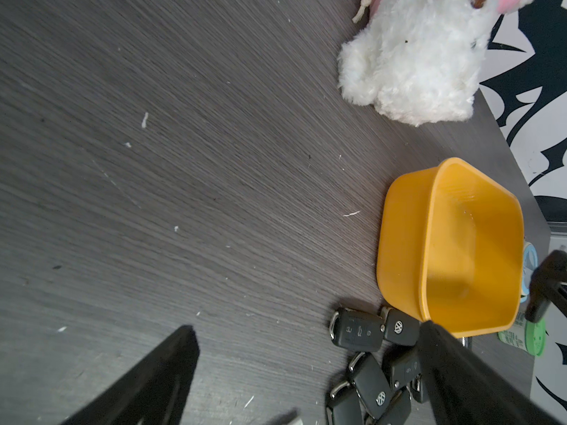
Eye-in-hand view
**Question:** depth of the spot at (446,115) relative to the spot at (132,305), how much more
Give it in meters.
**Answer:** roughly 0.063 m

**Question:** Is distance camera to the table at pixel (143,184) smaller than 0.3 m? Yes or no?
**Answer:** yes

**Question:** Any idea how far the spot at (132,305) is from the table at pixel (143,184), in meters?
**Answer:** roughly 0.071 m

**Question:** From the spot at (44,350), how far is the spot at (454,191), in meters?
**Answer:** roughly 0.406 m

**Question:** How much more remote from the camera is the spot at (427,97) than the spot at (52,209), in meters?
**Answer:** roughly 0.057 m

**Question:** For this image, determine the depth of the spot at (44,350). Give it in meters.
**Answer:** roughly 0.142 m

